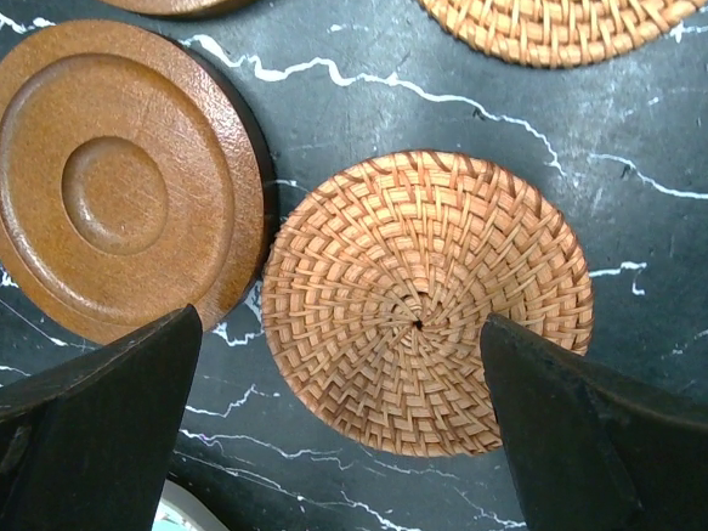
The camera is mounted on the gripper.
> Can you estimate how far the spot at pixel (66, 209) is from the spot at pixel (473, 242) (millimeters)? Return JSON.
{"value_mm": 138}
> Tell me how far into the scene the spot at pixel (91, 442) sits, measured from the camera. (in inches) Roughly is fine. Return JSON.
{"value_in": 3}
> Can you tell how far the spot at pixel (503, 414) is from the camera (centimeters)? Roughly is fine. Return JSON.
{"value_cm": 13}
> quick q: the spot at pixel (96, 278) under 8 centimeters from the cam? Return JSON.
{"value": false}
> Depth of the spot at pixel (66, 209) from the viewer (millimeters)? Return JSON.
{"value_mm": 163}
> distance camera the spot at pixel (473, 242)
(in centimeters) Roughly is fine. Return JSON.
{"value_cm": 14}
